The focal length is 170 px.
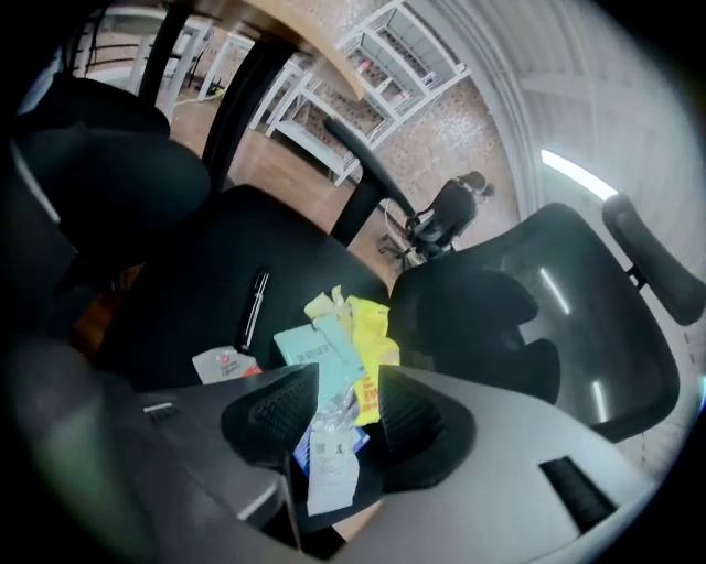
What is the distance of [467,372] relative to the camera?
0.831 feet

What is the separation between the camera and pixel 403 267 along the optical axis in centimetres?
187.9

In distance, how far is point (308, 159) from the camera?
1.627m

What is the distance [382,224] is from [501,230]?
9.004ft

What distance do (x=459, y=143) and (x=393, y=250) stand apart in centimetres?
194.0

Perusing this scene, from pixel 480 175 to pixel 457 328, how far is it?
61.40 inches

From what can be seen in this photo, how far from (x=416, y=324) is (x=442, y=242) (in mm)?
1408

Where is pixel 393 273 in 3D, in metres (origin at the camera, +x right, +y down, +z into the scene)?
(0.446, -0.065, 1.724)

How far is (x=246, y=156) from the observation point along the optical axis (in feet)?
3.259

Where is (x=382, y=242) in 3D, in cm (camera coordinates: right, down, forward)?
(36.9, -43.8, 192.3)

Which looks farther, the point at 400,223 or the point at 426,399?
the point at 400,223

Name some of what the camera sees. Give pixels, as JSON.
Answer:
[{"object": "black pen", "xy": [254, 310]}, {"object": "white-and-red sachet", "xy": [225, 365]}, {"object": "green card", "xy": [320, 356]}, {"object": "clear labelled packet", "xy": [331, 461]}]

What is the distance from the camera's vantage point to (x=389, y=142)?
1816mm

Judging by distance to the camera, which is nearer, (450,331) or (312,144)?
(450,331)

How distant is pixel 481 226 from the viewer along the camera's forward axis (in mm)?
2689

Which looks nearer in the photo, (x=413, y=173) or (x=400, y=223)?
(x=413, y=173)

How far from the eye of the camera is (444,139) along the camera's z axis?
1702 mm

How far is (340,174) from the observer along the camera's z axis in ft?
5.664
